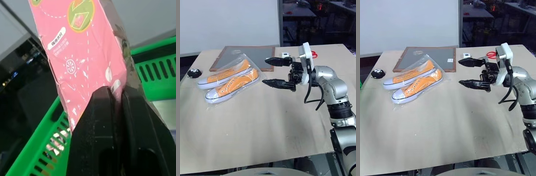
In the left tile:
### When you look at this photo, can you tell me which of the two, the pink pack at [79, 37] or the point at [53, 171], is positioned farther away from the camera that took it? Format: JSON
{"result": "point at [53, 171]"}

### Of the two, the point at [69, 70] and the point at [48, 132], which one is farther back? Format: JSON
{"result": "point at [48, 132]"}

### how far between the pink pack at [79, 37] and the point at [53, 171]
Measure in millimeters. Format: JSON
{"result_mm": 316}

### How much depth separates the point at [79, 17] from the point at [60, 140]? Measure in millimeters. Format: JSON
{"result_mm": 266}

